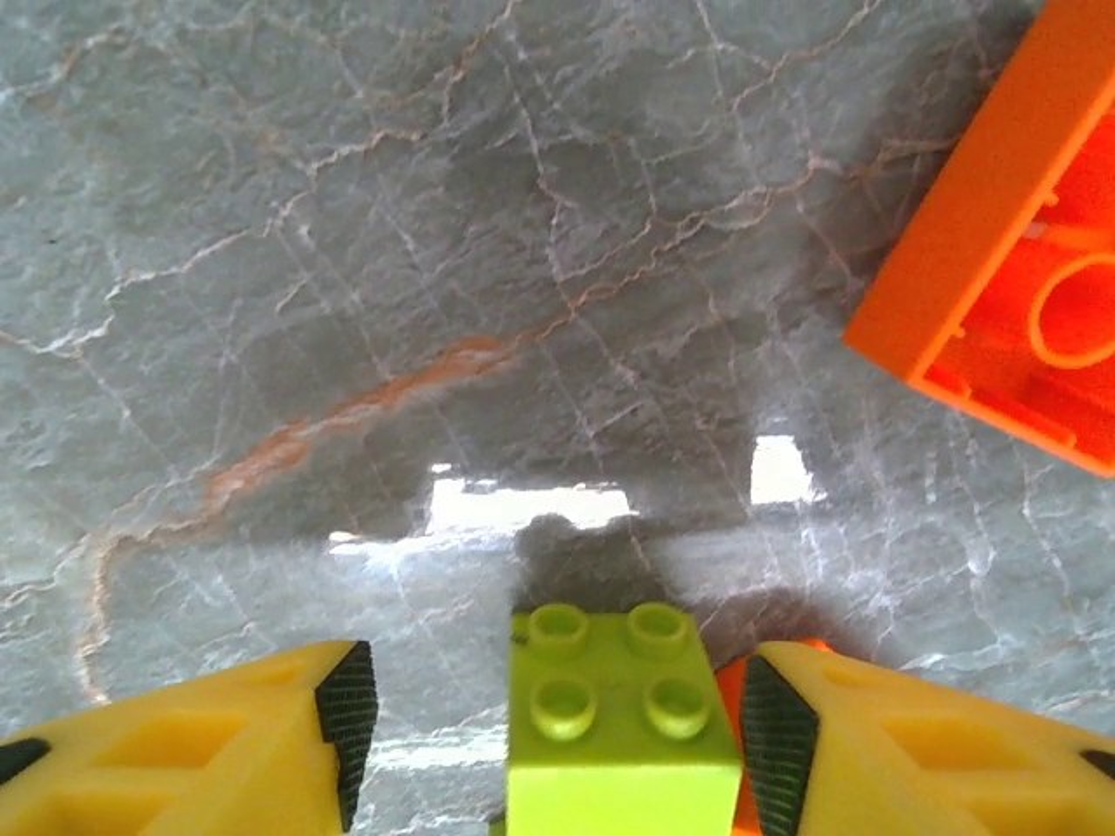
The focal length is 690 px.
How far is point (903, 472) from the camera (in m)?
0.110
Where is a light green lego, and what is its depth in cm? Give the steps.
Pixel: (619, 714)
Edge pixels: (509, 719), (727, 719)
Apparent size = 727 − 509 = 218 px
Actual size ≈ 3.1 cm
Depth = focal length × actual size / apparent size = 690 × 3.1 / 218 = 9.8 cm
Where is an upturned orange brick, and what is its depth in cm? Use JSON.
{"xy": [1002, 262], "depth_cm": 7.8}
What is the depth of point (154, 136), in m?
0.088
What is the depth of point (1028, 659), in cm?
12.5
